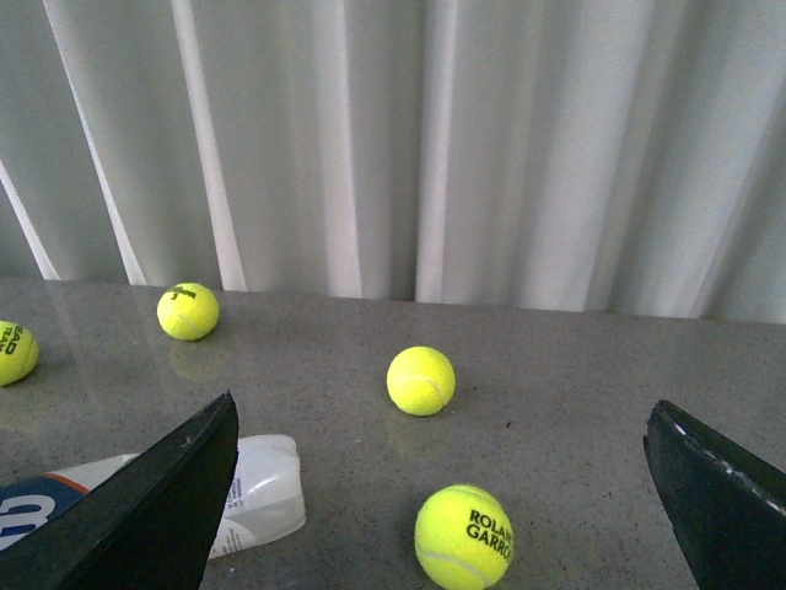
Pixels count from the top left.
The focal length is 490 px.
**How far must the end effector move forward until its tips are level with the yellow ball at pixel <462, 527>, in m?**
0.117

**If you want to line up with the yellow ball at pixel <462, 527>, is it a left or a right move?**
right

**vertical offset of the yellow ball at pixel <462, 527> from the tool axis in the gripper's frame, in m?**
down 0.206

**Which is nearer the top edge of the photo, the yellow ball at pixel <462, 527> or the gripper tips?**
the gripper tips

